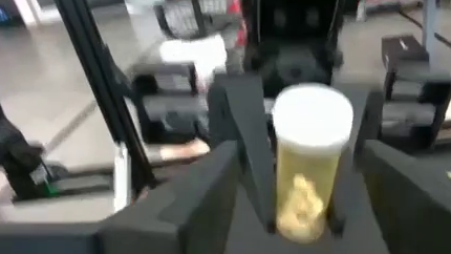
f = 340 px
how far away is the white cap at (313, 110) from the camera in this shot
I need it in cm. 11.8 centimetres
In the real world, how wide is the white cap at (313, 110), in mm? 27 millimetres
